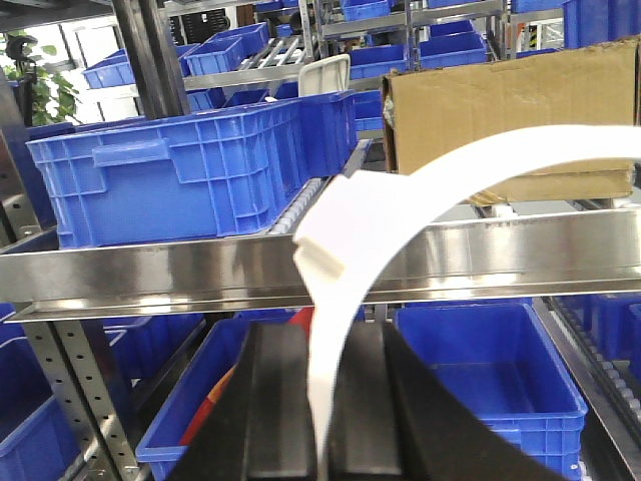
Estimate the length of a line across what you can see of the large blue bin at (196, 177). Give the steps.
Actual size ≈ 32.4 cm
Edge pixels: (51, 199), (279, 165)
Size in pixels = sqrt((279 - 51)^2 + (199 - 165)^2) = 231 px
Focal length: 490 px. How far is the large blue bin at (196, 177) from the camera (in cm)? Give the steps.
Distance from the camera = focal length * actual size / size in pixels = 490 * 32.4 / 231 = 68.7 cm
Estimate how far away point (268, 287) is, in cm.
64.4
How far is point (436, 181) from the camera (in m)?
0.091
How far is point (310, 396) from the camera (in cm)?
8.8
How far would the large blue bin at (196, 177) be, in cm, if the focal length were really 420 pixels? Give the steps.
Distance from the camera = focal length * actual size / size in pixels = 420 * 32.4 / 231 = 58.9 cm
